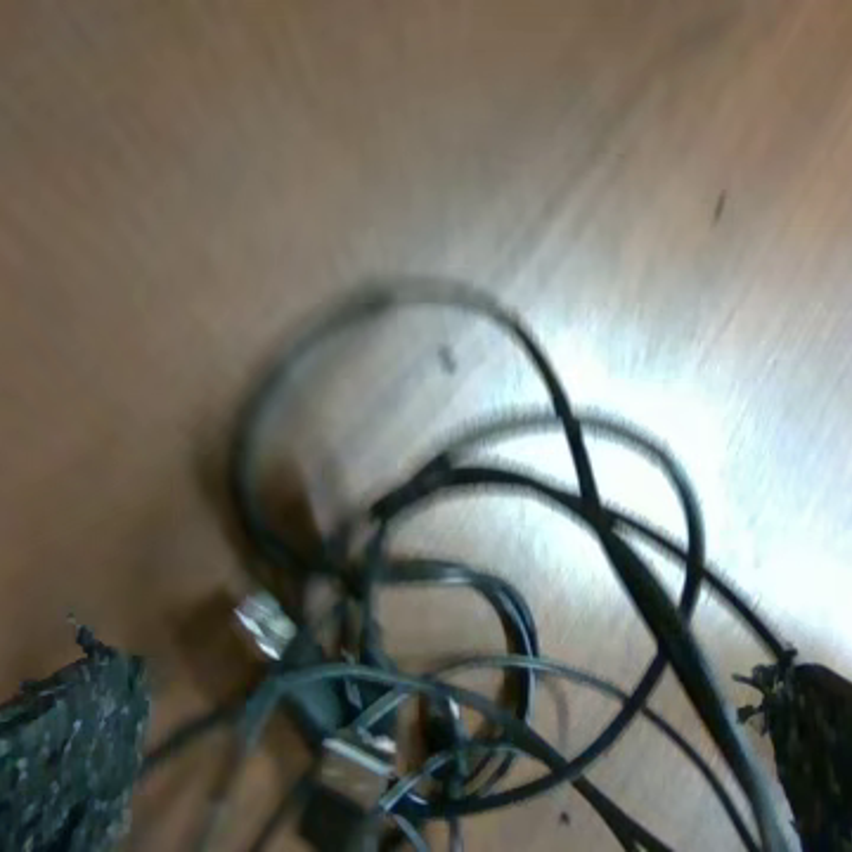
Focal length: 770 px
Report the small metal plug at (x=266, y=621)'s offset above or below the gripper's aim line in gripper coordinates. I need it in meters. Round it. Move 0.05 meters down.
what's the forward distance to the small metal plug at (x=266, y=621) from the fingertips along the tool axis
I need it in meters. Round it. I'd say 0.08 meters.
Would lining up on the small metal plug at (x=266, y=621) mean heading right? nope
